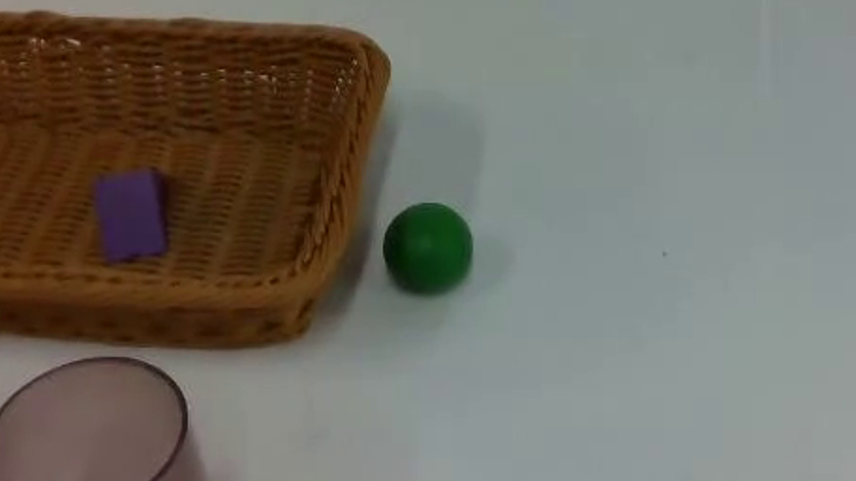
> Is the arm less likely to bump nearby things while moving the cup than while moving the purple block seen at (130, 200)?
No
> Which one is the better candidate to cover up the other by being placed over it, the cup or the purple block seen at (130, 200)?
The cup
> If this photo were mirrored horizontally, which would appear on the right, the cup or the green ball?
The cup
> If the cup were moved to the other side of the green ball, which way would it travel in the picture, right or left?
Right
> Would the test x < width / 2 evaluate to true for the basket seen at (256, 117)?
Yes
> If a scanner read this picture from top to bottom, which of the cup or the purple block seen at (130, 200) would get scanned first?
The purple block
